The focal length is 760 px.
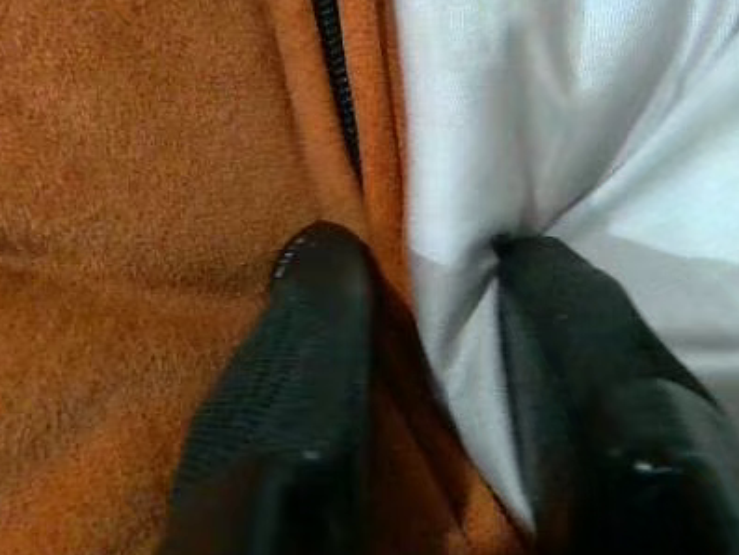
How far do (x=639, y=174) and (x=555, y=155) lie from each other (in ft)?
0.040

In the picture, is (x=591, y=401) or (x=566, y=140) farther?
(x=566, y=140)

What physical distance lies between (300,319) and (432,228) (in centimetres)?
2.1

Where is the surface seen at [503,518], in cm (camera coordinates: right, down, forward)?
(1.6, 2.8, 9.0)

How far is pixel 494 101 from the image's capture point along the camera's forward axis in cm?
9.1

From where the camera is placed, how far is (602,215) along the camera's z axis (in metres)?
0.100

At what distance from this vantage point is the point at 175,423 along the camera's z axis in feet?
0.291

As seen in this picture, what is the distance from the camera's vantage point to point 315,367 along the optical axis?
0.234 feet

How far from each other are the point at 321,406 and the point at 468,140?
41 millimetres

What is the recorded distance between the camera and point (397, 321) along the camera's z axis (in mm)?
97

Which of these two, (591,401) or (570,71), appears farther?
(570,71)

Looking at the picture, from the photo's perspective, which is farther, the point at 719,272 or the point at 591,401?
the point at 719,272

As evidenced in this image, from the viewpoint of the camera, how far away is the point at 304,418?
6.5 centimetres

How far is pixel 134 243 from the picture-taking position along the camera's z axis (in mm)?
94

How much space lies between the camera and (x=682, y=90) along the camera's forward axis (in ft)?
0.320

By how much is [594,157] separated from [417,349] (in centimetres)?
3.4

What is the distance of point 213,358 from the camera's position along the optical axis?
0.093 meters

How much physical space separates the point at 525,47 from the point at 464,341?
38 mm

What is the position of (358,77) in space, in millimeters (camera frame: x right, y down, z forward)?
(-2, -27, 98)

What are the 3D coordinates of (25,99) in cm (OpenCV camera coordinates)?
(-4.3, -2.2, 9.4)
